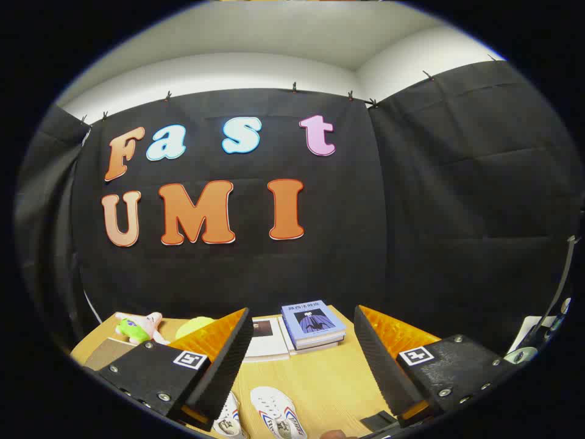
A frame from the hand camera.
What's the distance from my viewpoint to pixel column 467, row 285?
(1) 0.55 m (2) 3.34 m (3) 1.00 m (4) 1.83 m
Answer: 1
Seen from the camera, which is farther off, pixel column 280, row 194 or pixel column 286, row 350?
(1) pixel column 280, row 194 (2) pixel column 286, row 350
Answer: 1
How far into the scene is pixel column 383, row 196, counting from the camera?
(1) 1.98 m (2) 1.02 m
Answer: 2
